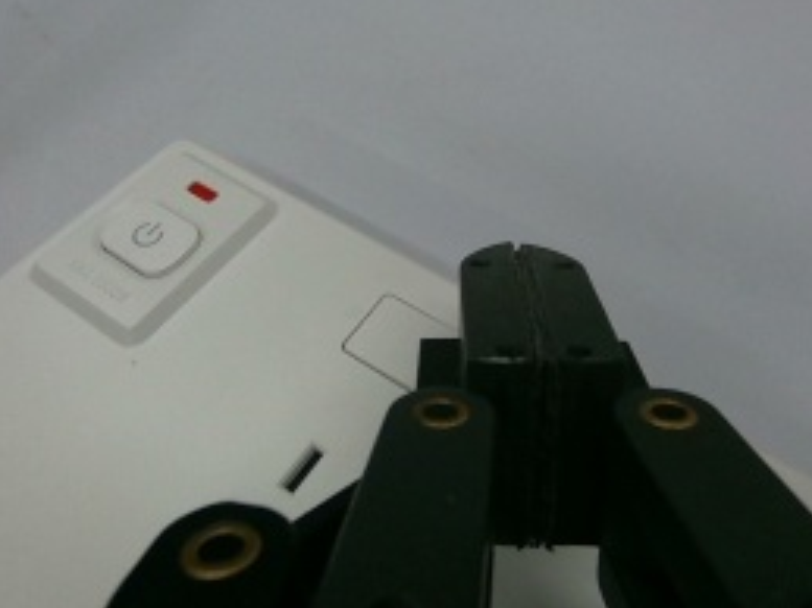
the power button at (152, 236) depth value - 13cm.
